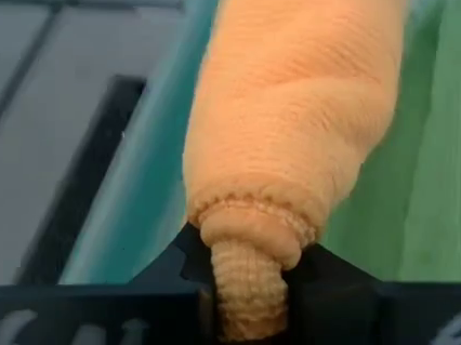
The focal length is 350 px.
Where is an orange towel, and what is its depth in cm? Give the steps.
Location: (295, 101)
Opposite edges: (191, 118), (365, 158)
Size in pixels = √((365 - 191)² + (158 - 118)²) = 179 px
True size ≈ 4.8 cm
Depth = focal length · true size / size in pixels = 350 · 4.8 / 179 = 9.4 cm
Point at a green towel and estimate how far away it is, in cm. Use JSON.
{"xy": [427, 220], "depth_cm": 14.0}
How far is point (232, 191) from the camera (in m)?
0.078
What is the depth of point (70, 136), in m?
1.325
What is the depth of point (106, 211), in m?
0.186
